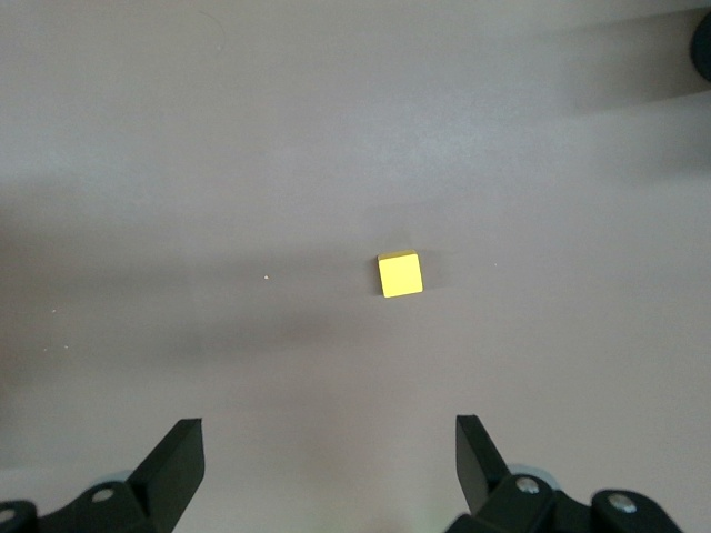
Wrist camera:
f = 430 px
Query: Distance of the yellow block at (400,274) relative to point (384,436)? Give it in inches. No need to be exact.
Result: 10
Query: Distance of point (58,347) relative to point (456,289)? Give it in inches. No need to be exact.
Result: 23
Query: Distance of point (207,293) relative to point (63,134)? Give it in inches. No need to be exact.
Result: 11
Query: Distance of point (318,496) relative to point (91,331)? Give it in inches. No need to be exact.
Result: 16
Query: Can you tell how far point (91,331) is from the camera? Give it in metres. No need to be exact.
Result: 0.62
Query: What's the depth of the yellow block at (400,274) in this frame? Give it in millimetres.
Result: 543
